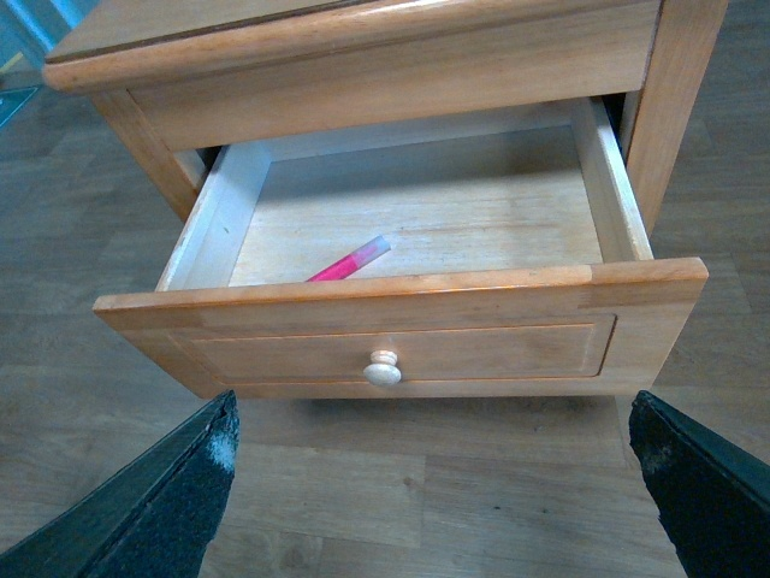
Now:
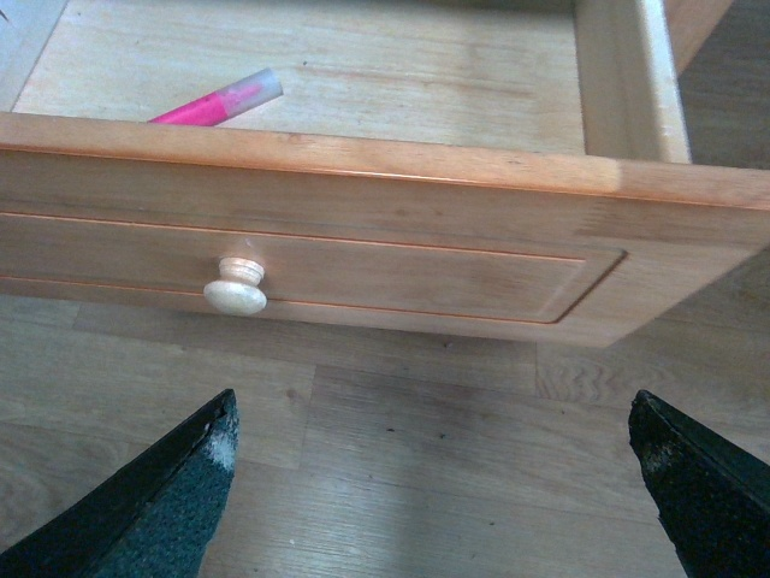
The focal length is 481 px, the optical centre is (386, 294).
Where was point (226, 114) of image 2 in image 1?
[357, 267]
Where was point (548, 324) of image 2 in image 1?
[594, 377]
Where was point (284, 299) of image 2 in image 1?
[409, 379]
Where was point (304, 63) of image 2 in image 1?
[402, 228]
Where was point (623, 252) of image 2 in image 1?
[614, 315]
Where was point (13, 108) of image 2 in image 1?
[229, 282]
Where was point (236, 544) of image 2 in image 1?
out of view
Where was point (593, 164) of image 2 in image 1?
[576, 268]
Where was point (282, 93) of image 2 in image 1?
[390, 249]
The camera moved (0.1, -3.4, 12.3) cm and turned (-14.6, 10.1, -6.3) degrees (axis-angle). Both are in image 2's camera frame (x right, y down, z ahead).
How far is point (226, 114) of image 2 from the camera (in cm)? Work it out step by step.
Same point in image 1: (357, 267)
Lens distortion: small
With the camera's turn undone = (357, 267) rotated by (14.6, -10.1, 6.3) degrees = (277, 129)
Disparity in x = 277 − 226 = 51 px
Pixels from centre = 277 − 386 = -109 px
Depth = (focal length × move right − pixels from centre × move ahead) / disparity = (481 × 0.1 − (-109) × 12.3) / 51 = (48.1 − (-1340.7)) / 51 = 1388.8 / 51 = 27.2 cm
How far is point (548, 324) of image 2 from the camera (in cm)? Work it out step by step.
Same point in image 1: (594, 377)
Lens distortion: small
With the camera's turn undone = (594, 377) rotated by (14.6, -10.1, 6.3) degrees = (494, 269)
Disparity in y = 269 − 324 = -55 px
Pixels from centre = 269 − 294 = -25 px
Depth = (focal length × move down − pixels from centre × move ahead) / disparity = (481 × (-3.4) − (-25) × 12.3) / (-55) = (-1635.4 − (-307.5)) / (-55) = -1327.9 / (-55) = 24.1 cm
